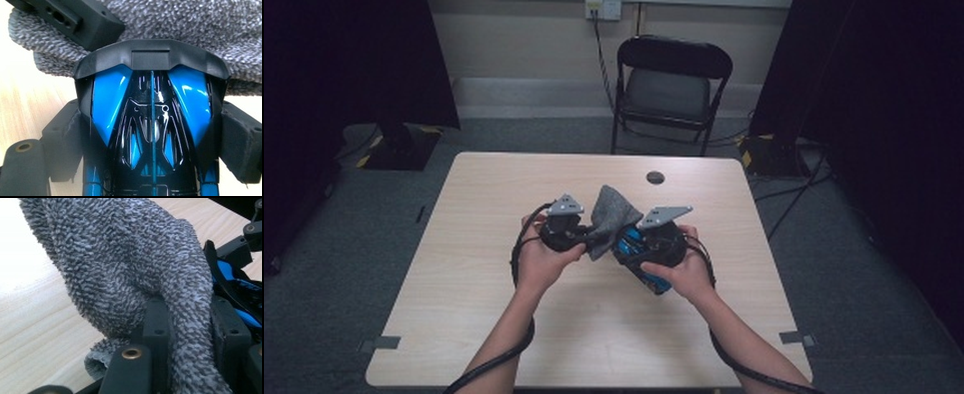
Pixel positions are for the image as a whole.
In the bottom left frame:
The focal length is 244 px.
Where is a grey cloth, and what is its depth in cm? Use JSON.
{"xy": [121, 267], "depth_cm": 11.0}
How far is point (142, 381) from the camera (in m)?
0.059
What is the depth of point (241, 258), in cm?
16.6
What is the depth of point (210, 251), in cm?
14.4
